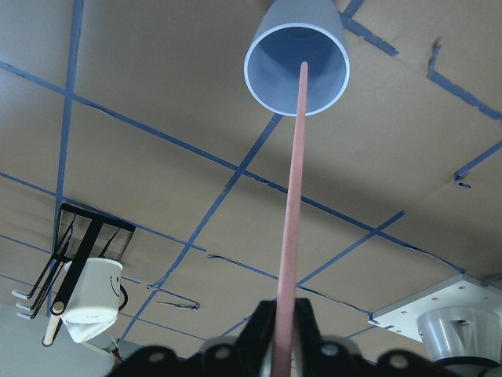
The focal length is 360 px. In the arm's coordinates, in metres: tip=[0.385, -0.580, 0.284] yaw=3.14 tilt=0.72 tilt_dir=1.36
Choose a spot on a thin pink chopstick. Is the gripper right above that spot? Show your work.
Thin pink chopstick: pixel (292, 196)
Where the gripper would land: (310, 78)
Offset right in the picture ≈ -0.001 m
Offset up in the picture ≈ 0.021 m (as if seen from straight overhead; perspective puts the point's pixel below the landing spot)
Picture right, in the arm's axes = (cos(yaw), sin(yaw)) = (cos(3.14), sin(3.14)) = (-1.000, 0.002)
Picture up, in the arm's axes = (-sin(yaw), cos(yaw)) = (-0.002, -1.000)
Move = offset right × picture right + offset up × picture up = -0.001 × (-1.000, 0.002) + 0.021 × (-0.002, -1.000) = (0.001, -0.021) m
New position = tip + move = (0.385, -0.580) + (0.001, -0.021) = (0.386, -0.601) m
Distance to move = √(0.001² + (-0.021)²) = 0.021 m
Lined up (within 0.02 m)? 0.021 ≥ 0.02, so no
